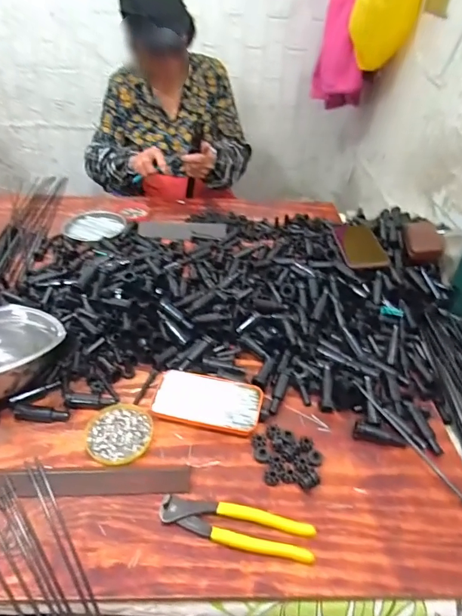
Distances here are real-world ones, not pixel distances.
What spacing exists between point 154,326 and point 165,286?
88 mm

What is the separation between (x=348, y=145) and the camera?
70.25 inches

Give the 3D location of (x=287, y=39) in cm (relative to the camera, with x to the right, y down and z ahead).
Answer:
(21.5, -102.5, 160.7)

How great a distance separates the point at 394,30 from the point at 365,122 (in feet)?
1.456

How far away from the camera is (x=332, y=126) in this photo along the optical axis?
1.810 m

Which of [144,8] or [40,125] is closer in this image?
[144,8]

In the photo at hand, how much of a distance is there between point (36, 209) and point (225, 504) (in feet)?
2.894

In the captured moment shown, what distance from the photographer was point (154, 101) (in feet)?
4.220

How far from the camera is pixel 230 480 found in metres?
0.502

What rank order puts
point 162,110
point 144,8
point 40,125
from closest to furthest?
1. point 144,8
2. point 162,110
3. point 40,125

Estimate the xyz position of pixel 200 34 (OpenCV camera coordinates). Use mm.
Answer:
(-121, -1095, 1688)

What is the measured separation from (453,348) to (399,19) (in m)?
0.936

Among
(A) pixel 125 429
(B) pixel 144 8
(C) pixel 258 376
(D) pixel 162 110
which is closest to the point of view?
(A) pixel 125 429

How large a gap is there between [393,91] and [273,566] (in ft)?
4.444

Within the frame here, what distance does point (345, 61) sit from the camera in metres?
1.313

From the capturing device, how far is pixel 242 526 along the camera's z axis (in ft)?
1.496

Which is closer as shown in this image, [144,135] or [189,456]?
[189,456]

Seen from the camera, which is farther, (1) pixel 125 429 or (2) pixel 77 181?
(2) pixel 77 181

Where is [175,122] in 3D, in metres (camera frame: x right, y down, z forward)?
(-0.173, -0.574, 1.307)

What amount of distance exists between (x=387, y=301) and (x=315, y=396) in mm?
255

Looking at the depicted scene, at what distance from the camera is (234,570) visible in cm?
42.8

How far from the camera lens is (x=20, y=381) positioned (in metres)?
0.564

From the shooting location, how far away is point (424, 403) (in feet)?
1.984
